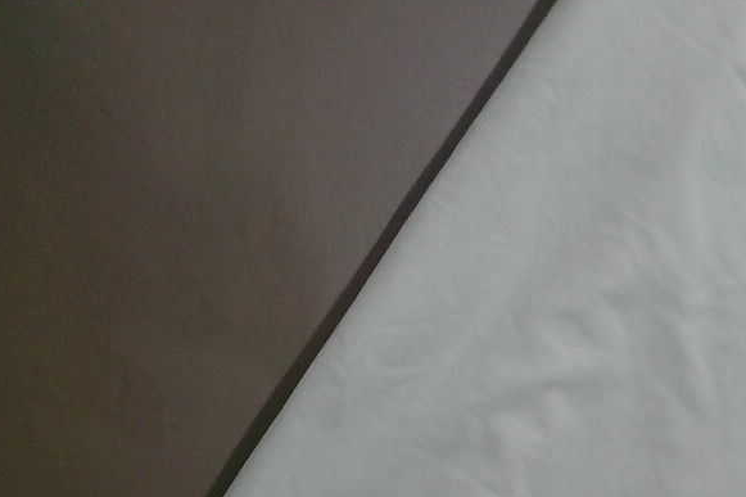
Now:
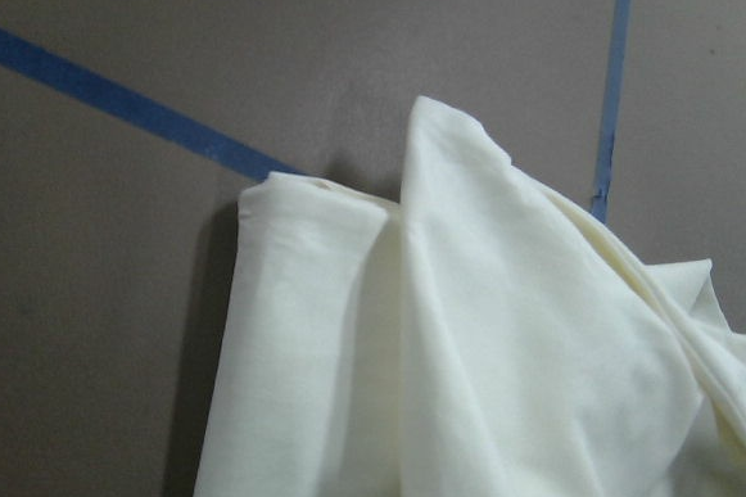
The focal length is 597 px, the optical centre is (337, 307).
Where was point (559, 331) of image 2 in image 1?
out of view
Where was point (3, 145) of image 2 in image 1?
out of view
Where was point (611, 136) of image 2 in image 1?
out of view
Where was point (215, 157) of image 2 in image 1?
out of view
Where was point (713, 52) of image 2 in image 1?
out of view
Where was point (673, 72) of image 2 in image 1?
out of view
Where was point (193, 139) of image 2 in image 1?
out of view
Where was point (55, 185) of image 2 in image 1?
out of view
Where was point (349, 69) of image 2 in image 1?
out of view
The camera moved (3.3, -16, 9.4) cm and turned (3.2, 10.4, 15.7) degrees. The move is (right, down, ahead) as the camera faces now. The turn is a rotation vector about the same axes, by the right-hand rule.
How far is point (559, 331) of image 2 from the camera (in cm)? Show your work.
In image 1: out of view, so can't triangulate
Depth ≈ 21.8 cm
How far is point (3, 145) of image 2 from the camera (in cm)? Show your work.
In image 1: out of view, so can't triangulate
Depth ≈ 15.8 cm
